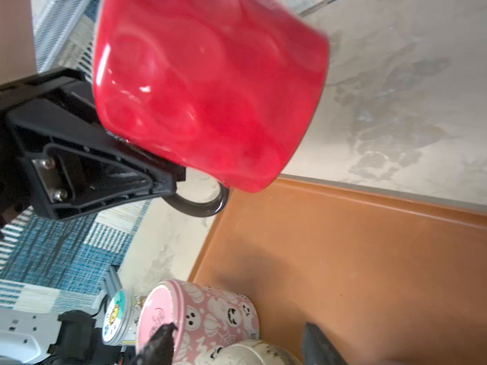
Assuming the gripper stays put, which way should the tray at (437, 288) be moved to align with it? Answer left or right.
left

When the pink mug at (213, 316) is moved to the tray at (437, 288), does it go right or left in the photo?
right

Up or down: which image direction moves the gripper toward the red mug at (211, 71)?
up

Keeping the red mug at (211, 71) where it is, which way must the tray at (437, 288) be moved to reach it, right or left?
left

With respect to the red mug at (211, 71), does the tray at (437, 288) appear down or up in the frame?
down

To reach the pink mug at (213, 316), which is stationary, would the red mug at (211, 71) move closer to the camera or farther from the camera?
farther

